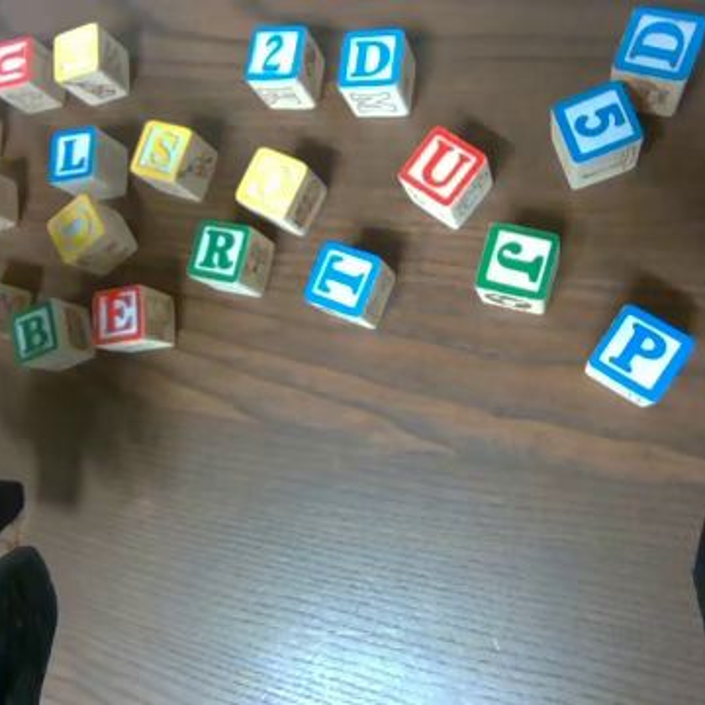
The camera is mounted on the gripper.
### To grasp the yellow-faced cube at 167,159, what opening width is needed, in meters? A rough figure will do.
0.04 m

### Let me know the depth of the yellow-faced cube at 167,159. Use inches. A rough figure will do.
13 in

